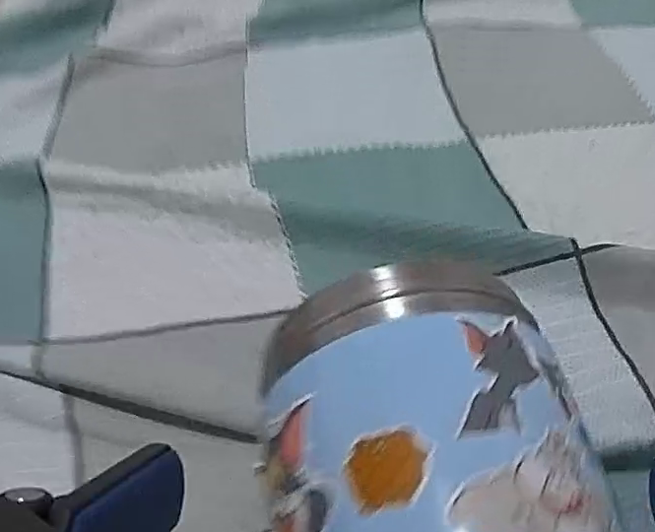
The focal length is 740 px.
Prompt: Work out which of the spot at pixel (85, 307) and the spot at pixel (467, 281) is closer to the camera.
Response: the spot at pixel (467, 281)

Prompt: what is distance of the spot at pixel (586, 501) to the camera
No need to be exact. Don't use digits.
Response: fourteen centimetres

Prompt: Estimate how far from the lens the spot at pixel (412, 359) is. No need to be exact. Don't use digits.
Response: fifteen centimetres

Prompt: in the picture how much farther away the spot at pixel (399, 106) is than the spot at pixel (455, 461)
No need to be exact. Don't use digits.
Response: twenty-one centimetres

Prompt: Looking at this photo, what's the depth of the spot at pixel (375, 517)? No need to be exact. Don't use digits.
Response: thirteen centimetres

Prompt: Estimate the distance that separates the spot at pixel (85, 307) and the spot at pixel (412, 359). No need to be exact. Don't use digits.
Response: sixteen centimetres

